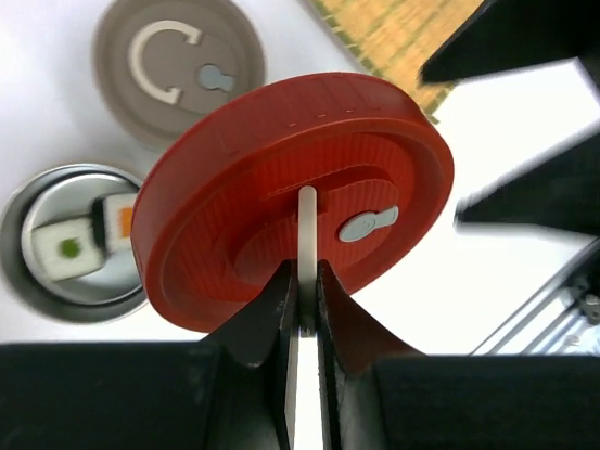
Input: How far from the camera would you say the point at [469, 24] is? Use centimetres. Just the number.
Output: 20.2
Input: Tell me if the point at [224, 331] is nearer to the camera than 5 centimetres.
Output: Nope.
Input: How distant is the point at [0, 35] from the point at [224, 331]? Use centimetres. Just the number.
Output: 33.8
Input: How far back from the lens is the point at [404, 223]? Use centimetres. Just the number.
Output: 17.4
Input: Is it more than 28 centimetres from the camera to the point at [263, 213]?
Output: Nope.
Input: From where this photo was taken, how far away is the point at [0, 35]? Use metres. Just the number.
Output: 0.304
